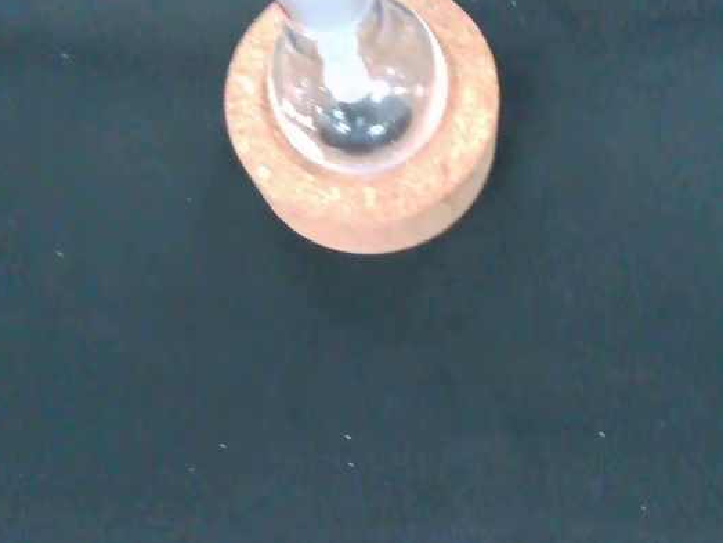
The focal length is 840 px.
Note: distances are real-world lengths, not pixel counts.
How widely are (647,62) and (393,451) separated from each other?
14.4cm

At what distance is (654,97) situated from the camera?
0.858 ft

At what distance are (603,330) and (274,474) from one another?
10.4 centimetres

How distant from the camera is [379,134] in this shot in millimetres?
232

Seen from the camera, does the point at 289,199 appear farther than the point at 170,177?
No

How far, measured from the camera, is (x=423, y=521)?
0.235 meters

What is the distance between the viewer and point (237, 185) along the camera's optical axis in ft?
0.878

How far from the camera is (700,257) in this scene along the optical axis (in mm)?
247

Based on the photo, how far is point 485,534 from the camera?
0.763 ft

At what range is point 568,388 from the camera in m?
0.241

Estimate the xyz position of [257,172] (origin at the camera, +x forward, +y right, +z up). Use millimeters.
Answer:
(239, -29, 28)

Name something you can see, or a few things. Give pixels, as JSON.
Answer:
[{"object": "ring", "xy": [364, 192]}]

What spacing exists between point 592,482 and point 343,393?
7.4cm

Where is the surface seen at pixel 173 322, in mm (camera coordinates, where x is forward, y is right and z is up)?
(258, -57, -16)

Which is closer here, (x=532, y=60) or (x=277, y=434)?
(x=277, y=434)

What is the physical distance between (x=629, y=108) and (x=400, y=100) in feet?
0.261

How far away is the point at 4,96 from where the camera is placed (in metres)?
0.284
